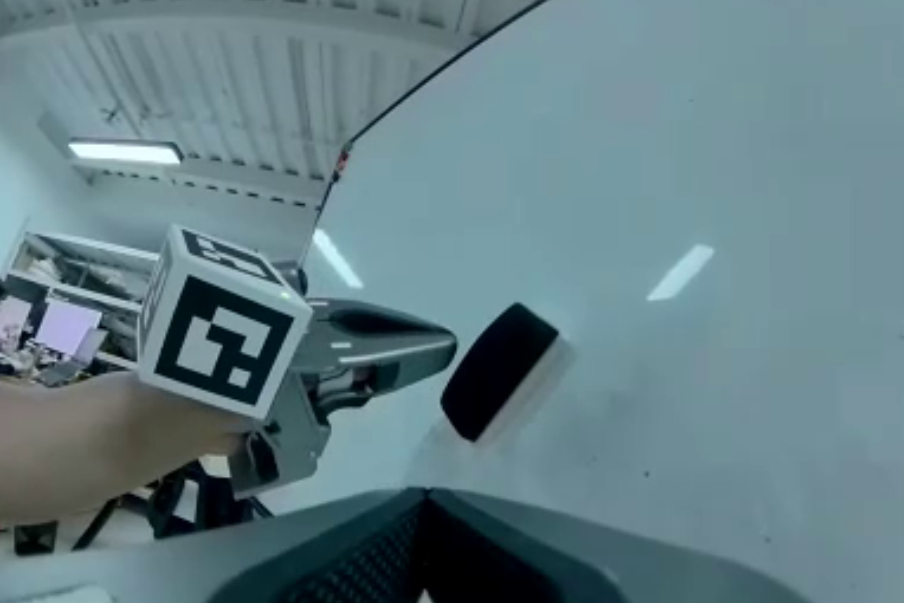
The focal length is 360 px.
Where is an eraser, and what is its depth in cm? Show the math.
Position in the image: (495, 367)
Edges: (459, 433), (544, 320)
Size in the image = sqrt((544 - 459)^2 + (433 - 320)^2) = 141 px
True size ≈ 11.5 cm
Distance from the camera = focal length * true size / size in the image = 360 * 11.5 / 141 = 29.4 cm
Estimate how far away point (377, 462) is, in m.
0.380
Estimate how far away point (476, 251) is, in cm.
39.2
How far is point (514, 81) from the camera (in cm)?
46.8
